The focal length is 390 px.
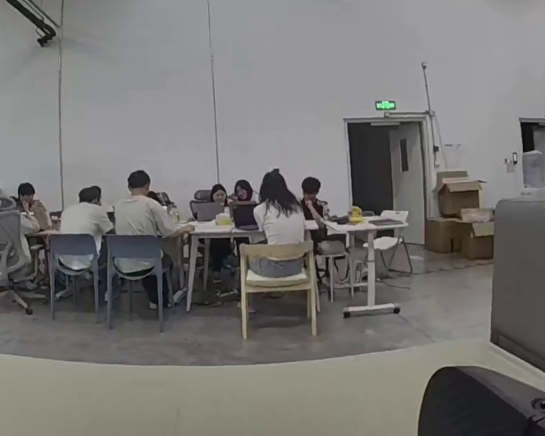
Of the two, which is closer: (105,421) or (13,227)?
(105,421)

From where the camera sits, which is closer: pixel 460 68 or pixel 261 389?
pixel 261 389

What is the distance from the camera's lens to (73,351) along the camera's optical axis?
244.1 centimetres

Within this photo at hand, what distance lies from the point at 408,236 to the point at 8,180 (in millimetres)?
7148

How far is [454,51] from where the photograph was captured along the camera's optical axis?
6295mm

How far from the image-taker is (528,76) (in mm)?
6561

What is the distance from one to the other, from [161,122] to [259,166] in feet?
5.531

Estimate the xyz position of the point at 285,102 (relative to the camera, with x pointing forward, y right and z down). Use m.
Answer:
(5.990, 0.240, -1.806)

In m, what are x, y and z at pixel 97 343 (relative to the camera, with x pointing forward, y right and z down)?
(2.625, -1.268, 0.969)

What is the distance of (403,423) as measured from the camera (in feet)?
2.923

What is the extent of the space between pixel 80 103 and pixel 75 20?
5.028 feet

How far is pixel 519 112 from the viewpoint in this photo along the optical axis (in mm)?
6572

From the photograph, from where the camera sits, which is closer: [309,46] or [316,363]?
[316,363]

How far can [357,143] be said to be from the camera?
6.749 meters

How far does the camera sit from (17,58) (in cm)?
535.1

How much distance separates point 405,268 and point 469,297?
145.4cm

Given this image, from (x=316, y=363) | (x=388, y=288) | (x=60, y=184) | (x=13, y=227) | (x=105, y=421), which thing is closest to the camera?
(x=105, y=421)

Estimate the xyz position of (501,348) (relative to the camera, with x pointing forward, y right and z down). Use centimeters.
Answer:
(122.2, 82.8, 47.2)

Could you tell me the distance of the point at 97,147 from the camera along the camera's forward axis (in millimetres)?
5669

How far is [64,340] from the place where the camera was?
8.571ft

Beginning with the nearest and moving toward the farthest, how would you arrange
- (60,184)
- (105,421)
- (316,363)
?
(105,421) < (316,363) < (60,184)

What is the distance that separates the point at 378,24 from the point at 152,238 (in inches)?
214.57

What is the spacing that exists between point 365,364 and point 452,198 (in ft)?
17.390
